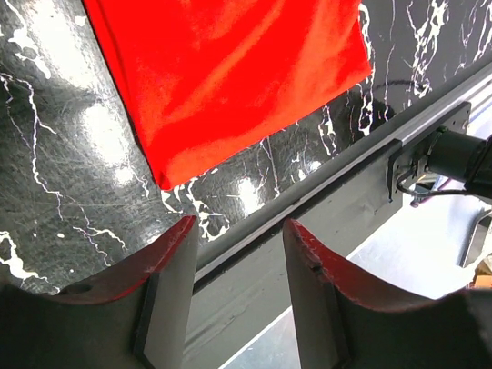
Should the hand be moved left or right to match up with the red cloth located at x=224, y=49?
left

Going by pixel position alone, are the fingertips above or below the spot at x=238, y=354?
above

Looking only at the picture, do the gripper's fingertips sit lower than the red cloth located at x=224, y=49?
yes

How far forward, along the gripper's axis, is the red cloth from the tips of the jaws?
13.9 centimetres

